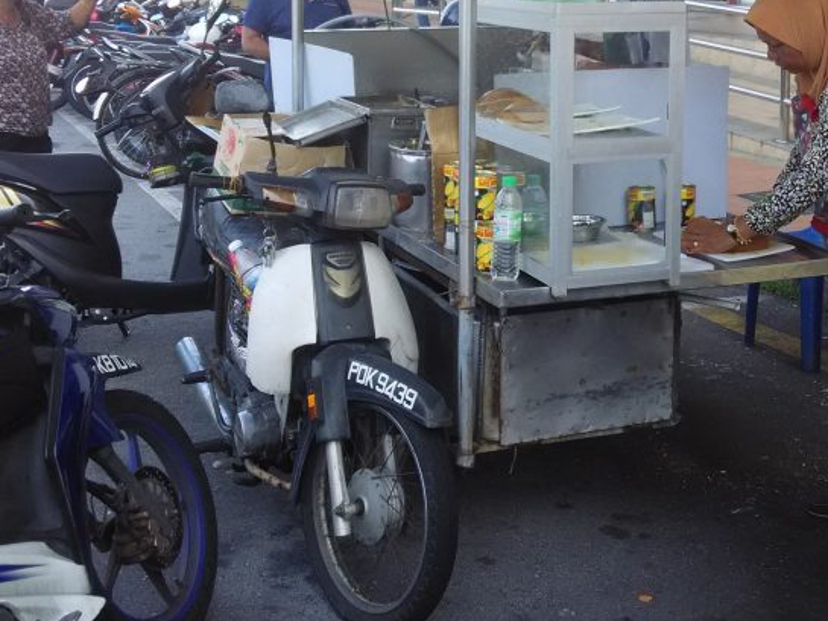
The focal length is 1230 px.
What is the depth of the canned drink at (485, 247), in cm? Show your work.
Endpoints: (484, 221), (484, 272)
True span ≈ 14.5 cm
Span in the image = 272 - 221 = 51 px
Distance = focal length · true span / span in the image = 1230 · 14.5 / 51 = 349.7 cm
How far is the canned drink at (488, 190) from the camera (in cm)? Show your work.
Endpoints: (487, 166), (487, 221)
True span ≈ 15.9 cm
Span in the image = 221 - 166 = 55 px
Distance = focal length · true span / span in the image = 1230 · 15.9 / 55 = 355.6 cm
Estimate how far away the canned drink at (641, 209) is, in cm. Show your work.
Endpoints: (640, 185), (641, 232)
True span ≈ 14.8 cm
Span in the image = √((641 - 640)² + (232 - 185)²) = 47 px
Distance = focal length · true span / span in the image = 1230 · 14.8 / 47 = 387.3 cm
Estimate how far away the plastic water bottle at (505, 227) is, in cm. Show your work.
Endpoints: (511, 173), (504, 281)
True span ≈ 30.2 cm
Span in the image = √((511 - 504)² + (281 - 173)²) = 108 px
Distance = focal length · true span / span in the image = 1230 · 30.2 / 108 = 343.9 cm
